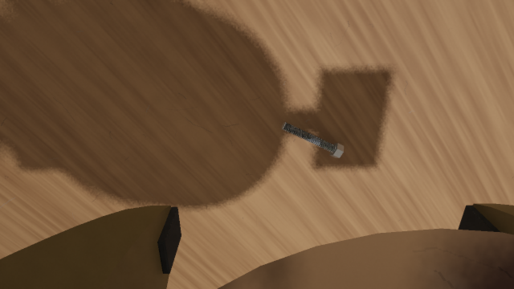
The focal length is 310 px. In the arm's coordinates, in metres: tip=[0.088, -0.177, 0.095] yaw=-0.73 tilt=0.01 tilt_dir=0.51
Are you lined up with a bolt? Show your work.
Bolt: at (316, 140)
Where the gripper would land: (297, 147)
Gap right in the picture ≈ 0.007 m
Gap up in the picture ≈ 0.005 m
Picture right, in the arm's axes = (cos(yaw), sin(yaw)) = (cos(-0.73), sin(-0.73)) = (0.745, -0.667)
Picture up, in the arm's axes = (-sin(yaw), cos(yaw)) = (0.667, 0.745)
Move = gap right × picture right + gap up × picture up = 0.007 × (0.745, -0.667) + 0.005 × (0.667, 0.745) = (0.009, -0.001) m
New position = tip + move = (0.088, -0.177) + (0.009, -0.001) = (0.097, -0.178) m
Distance to move = √(0.009² + (-0.001)²) = 0.009 m
Lined up (within 0.02 m)? 0.009 < 0.02, so yes
